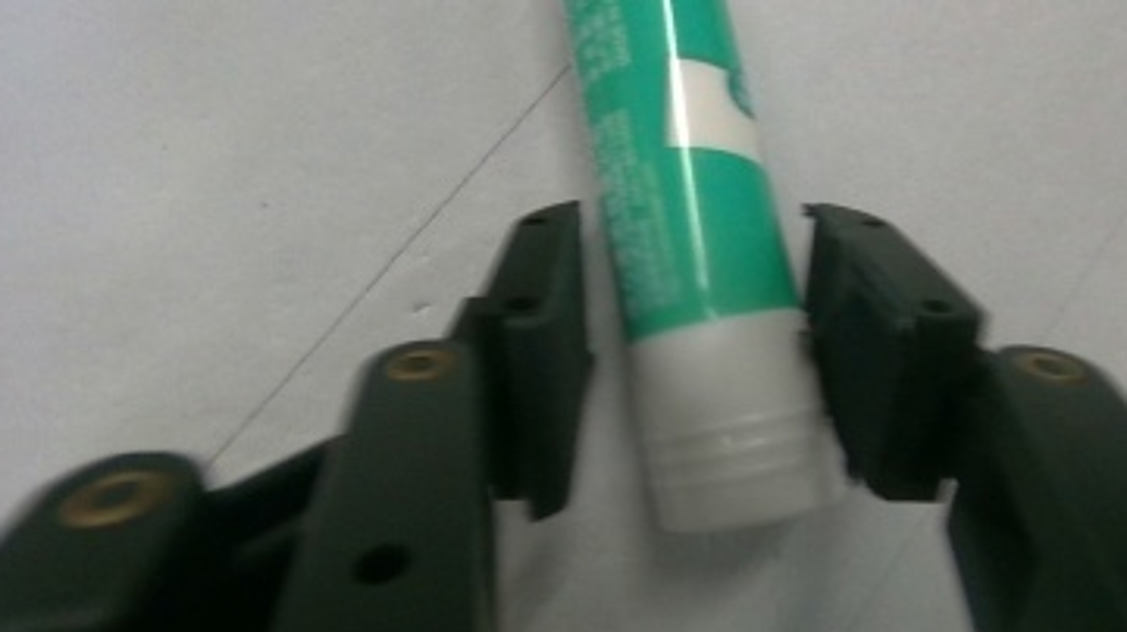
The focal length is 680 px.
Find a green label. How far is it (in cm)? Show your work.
Position in the image: (687, 201)
Endpoints: (596, 147), (749, 115)
Apparent size = √((749 - 596)² + (147 - 115)²) = 156 px
True size ≈ 2.2 cm
Depth = focal length · true size / apparent size = 680 · 2.2 / 156 = 9.6 cm
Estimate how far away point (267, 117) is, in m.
0.108
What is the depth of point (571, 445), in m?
0.082
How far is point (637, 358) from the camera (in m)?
0.095
